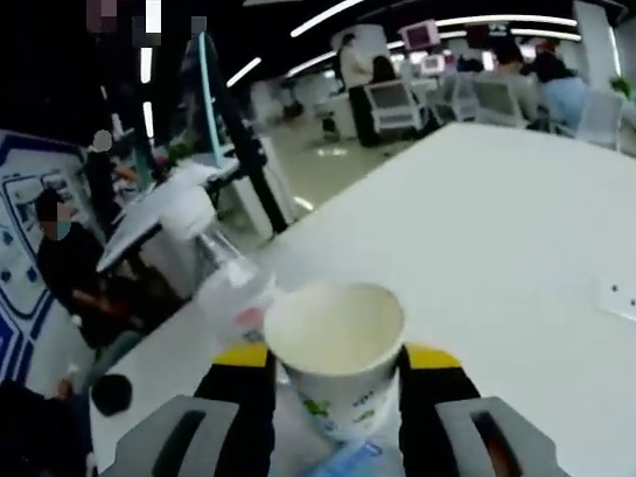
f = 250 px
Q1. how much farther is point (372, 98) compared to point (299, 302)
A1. 2004 mm.

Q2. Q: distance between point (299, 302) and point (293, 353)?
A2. 28 mm.

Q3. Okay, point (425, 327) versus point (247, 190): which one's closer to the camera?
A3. Point (425, 327).

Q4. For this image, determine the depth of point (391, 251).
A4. 296 mm.

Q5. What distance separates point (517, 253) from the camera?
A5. 214 mm.

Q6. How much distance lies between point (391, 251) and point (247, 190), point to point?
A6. 1568 mm.

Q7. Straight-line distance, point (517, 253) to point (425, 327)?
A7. 144 mm.

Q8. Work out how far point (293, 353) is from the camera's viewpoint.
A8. 83 mm.

